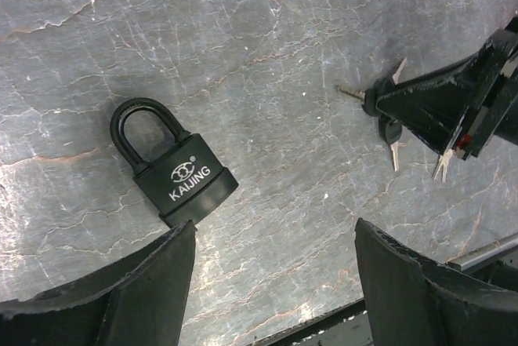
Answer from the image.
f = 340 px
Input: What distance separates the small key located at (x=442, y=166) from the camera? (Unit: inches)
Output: 16.3 inches
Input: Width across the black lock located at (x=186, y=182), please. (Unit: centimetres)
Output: 5.0 centimetres
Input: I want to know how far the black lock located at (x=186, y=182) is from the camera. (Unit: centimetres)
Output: 22.4 centimetres
